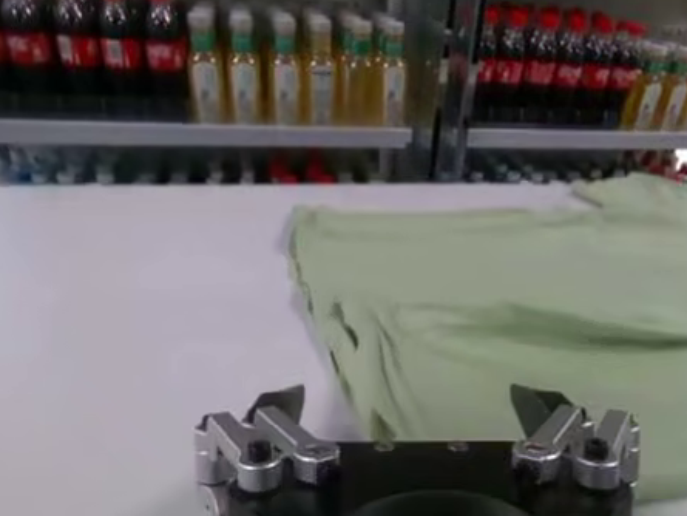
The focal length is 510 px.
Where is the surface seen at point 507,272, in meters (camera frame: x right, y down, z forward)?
(0.126, 0.011, 0.384)

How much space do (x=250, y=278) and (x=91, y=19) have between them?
778 millimetres

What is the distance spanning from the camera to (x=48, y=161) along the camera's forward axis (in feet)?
3.877

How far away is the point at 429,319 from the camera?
0.317 metres

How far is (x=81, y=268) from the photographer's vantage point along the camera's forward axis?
35.5 cm

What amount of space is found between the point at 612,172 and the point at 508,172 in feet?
1.078

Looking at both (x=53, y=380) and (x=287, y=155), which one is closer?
(x=53, y=380)

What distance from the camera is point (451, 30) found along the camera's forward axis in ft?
2.977

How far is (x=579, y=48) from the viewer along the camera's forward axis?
106.5 centimetres

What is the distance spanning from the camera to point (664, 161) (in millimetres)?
1359

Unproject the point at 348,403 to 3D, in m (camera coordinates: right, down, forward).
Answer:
(0.003, 0.074, 0.256)

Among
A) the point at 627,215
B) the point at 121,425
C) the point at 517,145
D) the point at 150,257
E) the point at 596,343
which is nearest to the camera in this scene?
the point at 121,425

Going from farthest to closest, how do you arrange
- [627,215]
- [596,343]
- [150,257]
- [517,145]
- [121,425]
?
[517,145] → [627,215] → [150,257] → [596,343] → [121,425]

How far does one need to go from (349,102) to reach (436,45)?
0.201 meters

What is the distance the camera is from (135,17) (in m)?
0.915

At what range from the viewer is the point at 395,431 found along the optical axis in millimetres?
243

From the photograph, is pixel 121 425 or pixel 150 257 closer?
pixel 121 425

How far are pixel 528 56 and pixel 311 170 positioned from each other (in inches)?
20.59

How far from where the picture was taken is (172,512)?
7.76 inches

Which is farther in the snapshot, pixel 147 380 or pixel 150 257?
pixel 150 257

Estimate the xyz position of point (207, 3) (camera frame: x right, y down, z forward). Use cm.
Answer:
(-26.3, -49.5, 102.6)

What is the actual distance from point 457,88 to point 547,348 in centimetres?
74.4

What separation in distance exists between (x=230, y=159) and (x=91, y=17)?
39.4 cm
